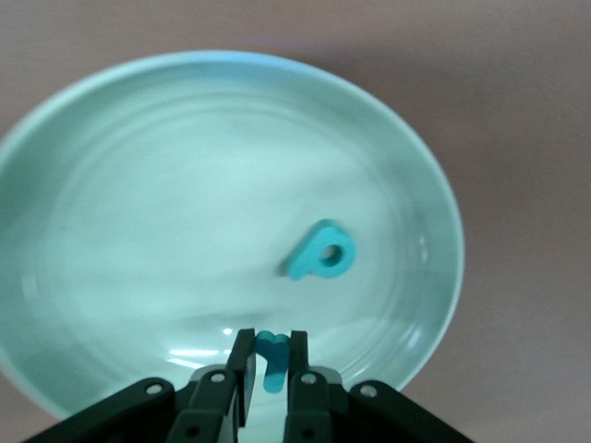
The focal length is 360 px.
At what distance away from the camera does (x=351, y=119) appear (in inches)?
5.23

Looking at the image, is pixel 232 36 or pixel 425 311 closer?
pixel 232 36

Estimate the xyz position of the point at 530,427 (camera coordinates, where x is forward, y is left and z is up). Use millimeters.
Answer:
(250, -164, -145)

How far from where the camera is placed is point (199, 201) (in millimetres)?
151

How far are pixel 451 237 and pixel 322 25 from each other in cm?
9.9

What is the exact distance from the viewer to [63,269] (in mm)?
153

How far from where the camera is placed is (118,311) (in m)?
0.168

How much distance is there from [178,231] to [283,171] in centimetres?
5.2

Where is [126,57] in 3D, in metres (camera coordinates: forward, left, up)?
(0.129, 0.063, 0.060)

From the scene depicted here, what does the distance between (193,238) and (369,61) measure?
10.4cm

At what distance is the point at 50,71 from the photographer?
0.423 ft

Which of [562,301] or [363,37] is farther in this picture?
[562,301]

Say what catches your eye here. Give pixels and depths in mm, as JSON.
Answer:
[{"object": "green plate", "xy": [138, 184], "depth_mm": 144}]

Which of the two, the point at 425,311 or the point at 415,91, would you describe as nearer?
the point at 415,91

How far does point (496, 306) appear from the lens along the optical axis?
200 millimetres

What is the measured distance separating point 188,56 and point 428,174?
95mm

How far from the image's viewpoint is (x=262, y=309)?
6.97 inches

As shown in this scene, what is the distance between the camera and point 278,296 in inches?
6.88
